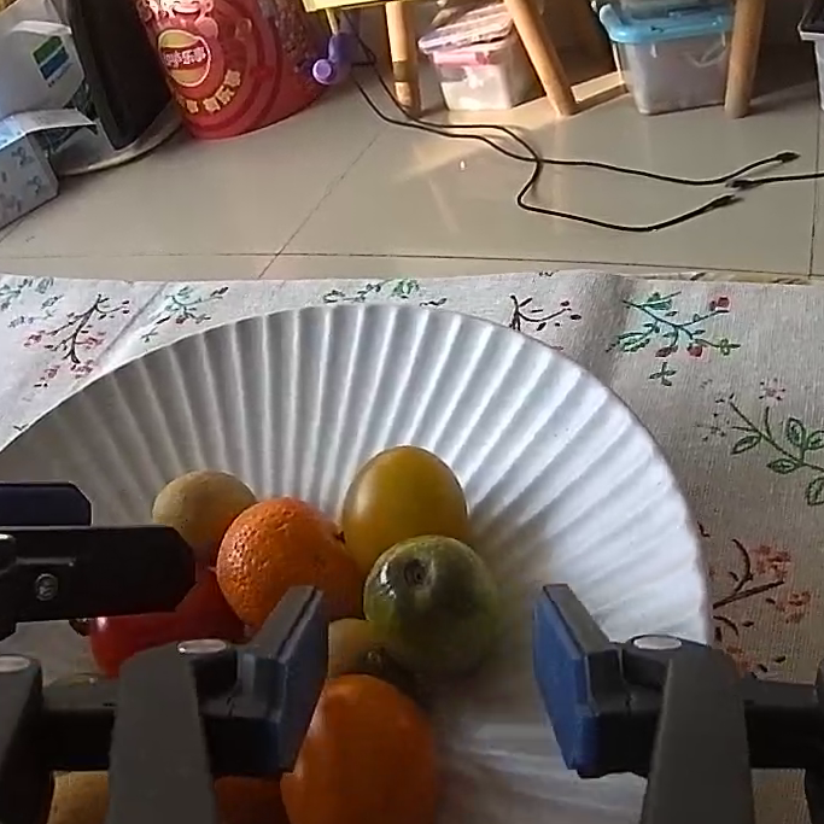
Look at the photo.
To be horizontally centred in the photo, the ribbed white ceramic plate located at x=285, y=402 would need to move right.
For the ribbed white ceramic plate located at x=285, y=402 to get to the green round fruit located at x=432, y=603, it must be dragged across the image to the right.
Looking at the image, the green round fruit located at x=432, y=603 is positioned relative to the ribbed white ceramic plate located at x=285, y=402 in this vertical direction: down.
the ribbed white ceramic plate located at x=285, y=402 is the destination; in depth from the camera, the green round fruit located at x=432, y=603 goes farther
